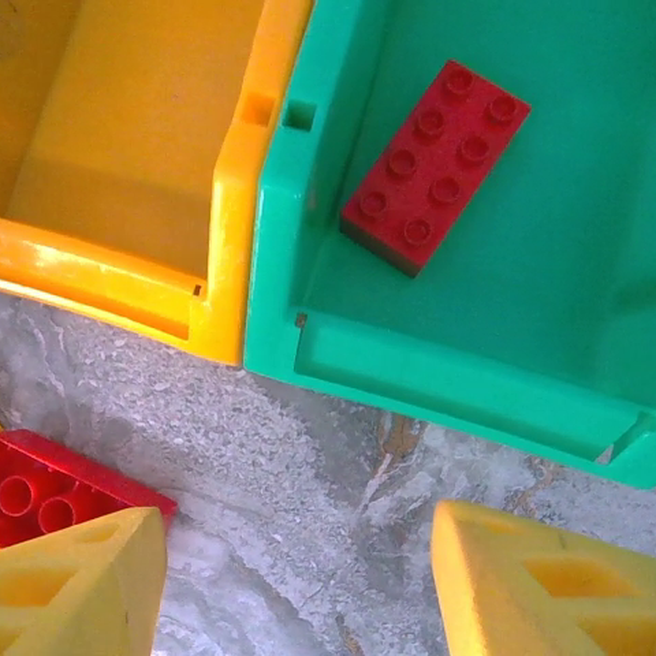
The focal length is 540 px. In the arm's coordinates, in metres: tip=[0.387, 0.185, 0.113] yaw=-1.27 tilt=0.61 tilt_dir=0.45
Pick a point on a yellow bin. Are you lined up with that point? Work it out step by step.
Yellow bin: at (62, 153)
Going straight down, the gripper lands at: (325, 472)
Error right in the image ≈ -0.097 m
Error up in the image ≈ 0.120 m
Image right, in the arm's axes = (cos(yaw), sin(yaw)) = (cos(-1.27), sin(-1.27)) = (0.296, -0.955)
Image up, in the arm's axes = (-sin(yaw), cos(yaw)) = (0.955, 0.296)
Move = error right × image right + error up × image up = -0.097 × (0.296, -0.955) + 0.120 × (0.955, 0.296) = (0.086, 0.128) m
Target = tip + move = (0.387, 0.185) + (0.086, 0.128) = (0.473, 0.313) m
Length of the move = √(0.086² + 0.128²) = 0.154 m
Lined up (within 0.02 m)? 0.154 ≥ 0.02, so no
